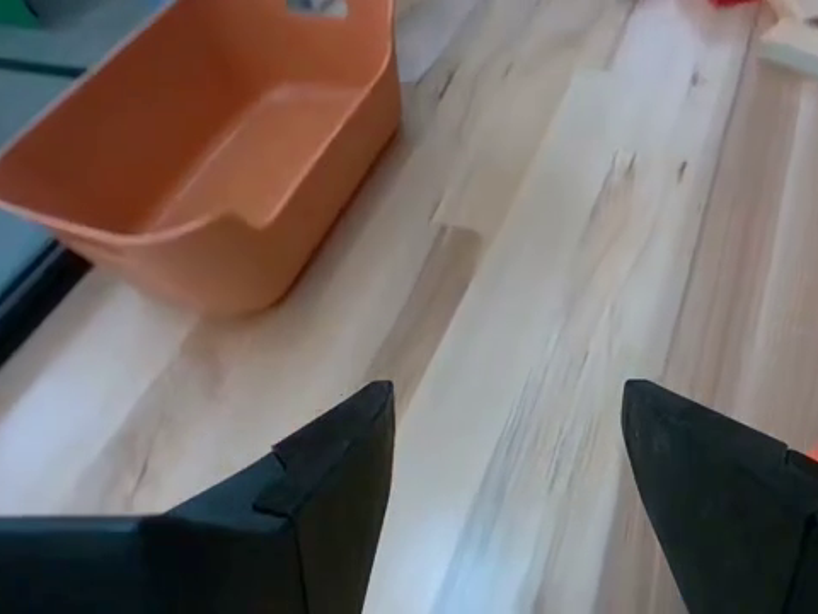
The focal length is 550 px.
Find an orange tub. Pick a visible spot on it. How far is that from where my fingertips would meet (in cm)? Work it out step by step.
Where the fingertips would meet: pixel (508, 408), depth ~ 11.0 cm
Orange tub: pixel (188, 167), depth ~ 35.3 cm
Ahead = object depth - fingertip depth = 35.3 - 11.0 = 24.3 cm
Right of the fingertips ~ -18.3 cm
Down from the fingertips ~ -11.1 cm
Distance = sqrt(ahead**2 + right**2 + down**2) = sqrt(24.3**2 + (-18.3)**2 + (-11.1)**2) = 32.4 cm
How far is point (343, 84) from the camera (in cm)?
35.7
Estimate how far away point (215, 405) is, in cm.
26.3
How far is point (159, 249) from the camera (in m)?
0.22
